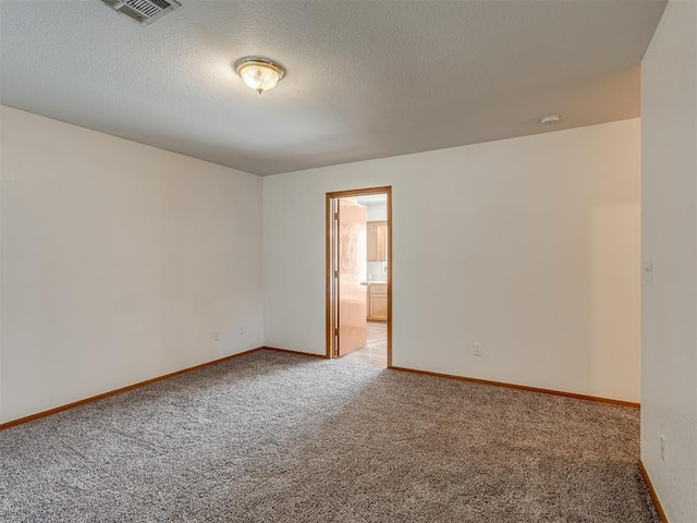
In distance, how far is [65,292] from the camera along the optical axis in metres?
3.19

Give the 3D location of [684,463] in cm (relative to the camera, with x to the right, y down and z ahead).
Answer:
(140, 84, 154)

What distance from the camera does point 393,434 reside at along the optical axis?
2715 millimetres

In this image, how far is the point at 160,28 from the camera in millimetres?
1879

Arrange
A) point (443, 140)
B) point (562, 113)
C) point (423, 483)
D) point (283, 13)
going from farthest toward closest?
point (443, 140), point (562, 113), point (423, 483), point (283, 13)

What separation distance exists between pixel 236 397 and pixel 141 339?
1.22m

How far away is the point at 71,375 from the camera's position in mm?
3230

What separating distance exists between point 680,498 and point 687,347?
0.67 m

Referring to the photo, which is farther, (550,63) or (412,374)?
(412,374)

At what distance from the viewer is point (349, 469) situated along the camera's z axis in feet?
7.48

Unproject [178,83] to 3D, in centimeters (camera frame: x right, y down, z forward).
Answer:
(-113, -118, 245)

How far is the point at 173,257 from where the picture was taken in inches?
161

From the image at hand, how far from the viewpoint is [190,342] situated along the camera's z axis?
4293 mm

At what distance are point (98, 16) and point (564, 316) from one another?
398 cm

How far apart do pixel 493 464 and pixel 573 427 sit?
921 mm

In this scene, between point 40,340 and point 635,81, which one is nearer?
point 635,81

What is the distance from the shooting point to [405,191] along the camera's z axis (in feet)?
13.8

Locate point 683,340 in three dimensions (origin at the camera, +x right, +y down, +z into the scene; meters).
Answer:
(1.41, 0.33, 1.55)

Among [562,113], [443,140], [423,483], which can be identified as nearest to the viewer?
[423,483]

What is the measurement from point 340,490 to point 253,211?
3.88 meters

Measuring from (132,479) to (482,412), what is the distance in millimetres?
2567

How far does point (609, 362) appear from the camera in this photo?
3.25 meters

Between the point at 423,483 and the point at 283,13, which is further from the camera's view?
the point at 423,483
